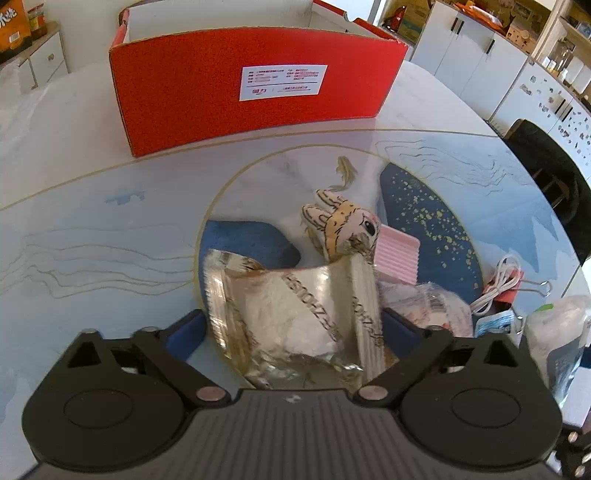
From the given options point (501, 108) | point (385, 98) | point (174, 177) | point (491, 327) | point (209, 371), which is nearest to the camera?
point (209, 371)

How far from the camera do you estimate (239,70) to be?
18.4 centimetres

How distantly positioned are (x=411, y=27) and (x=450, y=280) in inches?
109.04

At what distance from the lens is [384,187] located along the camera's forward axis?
0.807ft

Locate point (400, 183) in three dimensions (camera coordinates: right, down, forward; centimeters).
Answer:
(10.6, -6.2, 25.3)

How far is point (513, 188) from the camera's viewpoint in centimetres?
31.4

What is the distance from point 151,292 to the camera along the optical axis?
16.0 centimetres

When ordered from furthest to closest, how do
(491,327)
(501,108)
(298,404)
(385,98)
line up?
(501,108) → (385,98) → (491,327) → (298,404)

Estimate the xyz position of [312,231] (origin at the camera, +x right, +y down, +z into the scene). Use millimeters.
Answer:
(15, -11, 205)

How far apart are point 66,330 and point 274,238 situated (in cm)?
16.5

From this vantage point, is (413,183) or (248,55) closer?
(248,55)

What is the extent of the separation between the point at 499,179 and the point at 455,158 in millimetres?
90

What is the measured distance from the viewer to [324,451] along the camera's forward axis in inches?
1.68

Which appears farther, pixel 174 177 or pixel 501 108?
pixel 501 108

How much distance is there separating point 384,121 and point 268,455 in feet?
1.167

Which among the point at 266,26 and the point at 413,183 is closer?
the point at 266,26

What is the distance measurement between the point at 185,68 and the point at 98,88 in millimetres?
239

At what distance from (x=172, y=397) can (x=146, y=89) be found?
202 mm

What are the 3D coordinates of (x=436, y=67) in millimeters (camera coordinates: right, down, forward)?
(1237, -1540, 1767)

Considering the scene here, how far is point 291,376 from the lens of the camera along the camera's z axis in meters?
0.112

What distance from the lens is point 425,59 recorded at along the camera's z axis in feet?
6.012

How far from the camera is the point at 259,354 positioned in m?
0.113

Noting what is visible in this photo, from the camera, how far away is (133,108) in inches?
6.66
